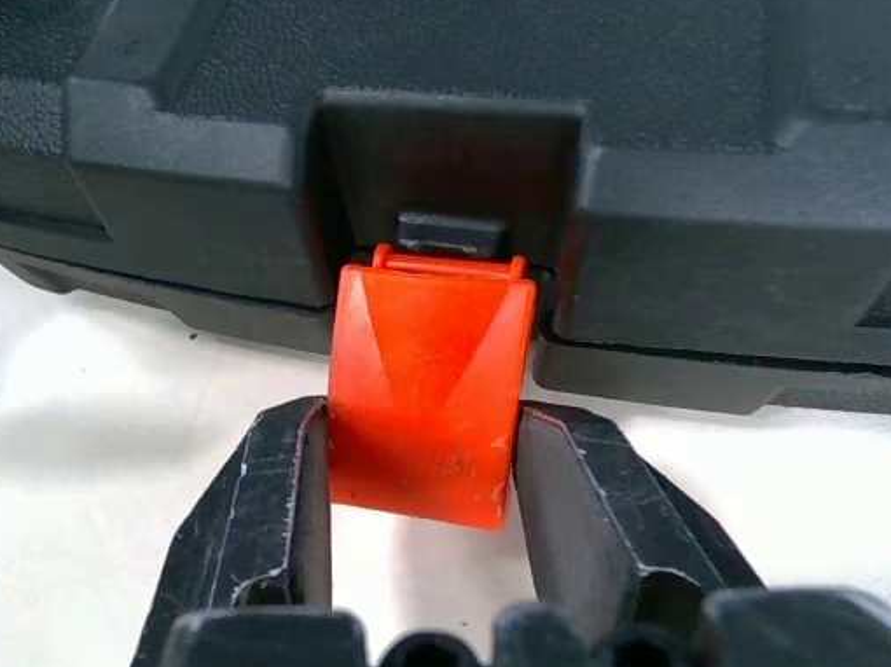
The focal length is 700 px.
Query: I'd like the real length of the small orange plastic latch, please. Answer in a sentence.
Result: The true length of the small orange plastic latch, not its pixel size, is 4.0 cm.
Query: Tell me the width of the small orange plastic latch in the real world. Answer in a sentence.
Result: The span of the small orange plastic latch from edge to edge is 2.8 cm.
Query: Tell me the distance from the camera to the small orange plastic latch. Answer in a sentence.
Result: The small orange plastic latch is at a depth of 10.2 cm.
